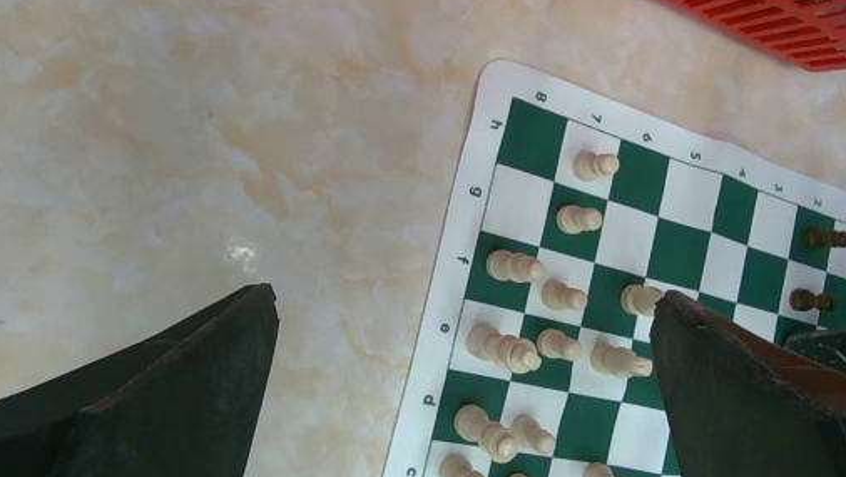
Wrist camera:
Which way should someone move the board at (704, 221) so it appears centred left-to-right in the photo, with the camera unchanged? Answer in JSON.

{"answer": "left"}

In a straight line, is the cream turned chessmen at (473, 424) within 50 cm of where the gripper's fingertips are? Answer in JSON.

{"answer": true}

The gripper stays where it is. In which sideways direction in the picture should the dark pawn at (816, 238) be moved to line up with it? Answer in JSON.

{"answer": "left"}

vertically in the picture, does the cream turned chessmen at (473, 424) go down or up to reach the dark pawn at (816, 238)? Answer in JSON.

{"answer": "up"}

